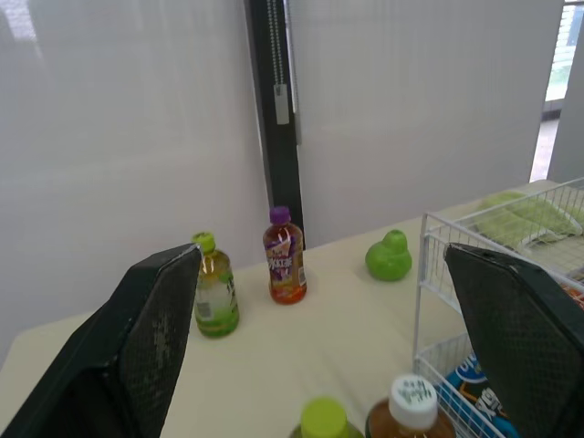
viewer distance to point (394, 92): 78.9 cm
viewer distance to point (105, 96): 60.6 cm
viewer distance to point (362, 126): 79.7 cm
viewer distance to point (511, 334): 7.4 cm
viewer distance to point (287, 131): 73.2 cm
